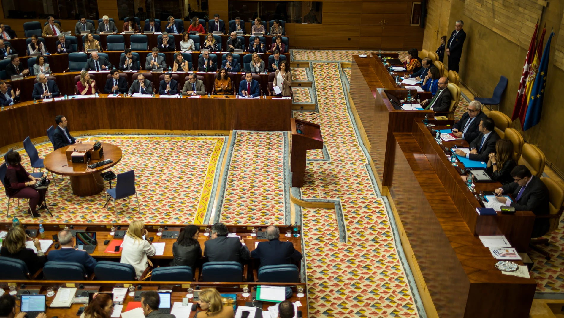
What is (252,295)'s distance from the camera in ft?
16.2

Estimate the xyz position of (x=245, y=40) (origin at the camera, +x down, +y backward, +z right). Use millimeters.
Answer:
(-3424, -14195, -1065)

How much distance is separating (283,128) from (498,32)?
16.0 ft

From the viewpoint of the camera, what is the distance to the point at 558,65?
796cm

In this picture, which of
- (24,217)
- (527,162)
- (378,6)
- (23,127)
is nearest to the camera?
(527,162)

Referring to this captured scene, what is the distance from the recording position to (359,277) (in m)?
6.34

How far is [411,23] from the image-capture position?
15562 millimetres

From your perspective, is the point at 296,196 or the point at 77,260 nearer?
the point at 77,260

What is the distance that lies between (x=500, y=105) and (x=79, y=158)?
812 centimetres

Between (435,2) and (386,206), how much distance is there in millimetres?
8858

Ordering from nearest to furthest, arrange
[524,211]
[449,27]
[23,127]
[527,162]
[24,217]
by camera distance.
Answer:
[524,211] → [527,162] → [24,217] → [23,127] → [449,27]

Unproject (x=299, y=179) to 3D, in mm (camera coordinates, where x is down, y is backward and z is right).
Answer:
(349, -8336, 301)

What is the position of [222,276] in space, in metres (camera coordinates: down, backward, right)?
(1.24, -5.16, -0.63)

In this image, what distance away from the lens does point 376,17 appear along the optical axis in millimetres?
15609

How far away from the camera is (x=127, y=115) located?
10.5 m

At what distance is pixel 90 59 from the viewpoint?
11484 mm

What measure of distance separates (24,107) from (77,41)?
4.48 meters

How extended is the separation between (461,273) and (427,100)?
470 cm

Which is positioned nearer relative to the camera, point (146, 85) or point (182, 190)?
point (182, 190)

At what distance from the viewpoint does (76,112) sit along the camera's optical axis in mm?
10297

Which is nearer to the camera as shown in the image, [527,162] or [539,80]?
[527,162]

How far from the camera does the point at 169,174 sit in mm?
9055

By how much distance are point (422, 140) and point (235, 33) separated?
730 centimetres
